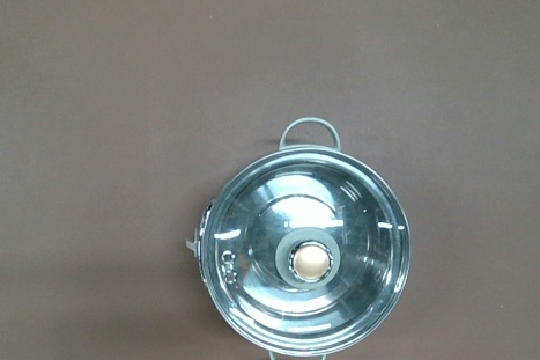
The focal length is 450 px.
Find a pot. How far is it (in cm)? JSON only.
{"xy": [301, 244], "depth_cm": 48.2}
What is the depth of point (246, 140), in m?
0.632
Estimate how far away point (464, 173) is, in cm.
63.9
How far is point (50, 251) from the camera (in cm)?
64.6
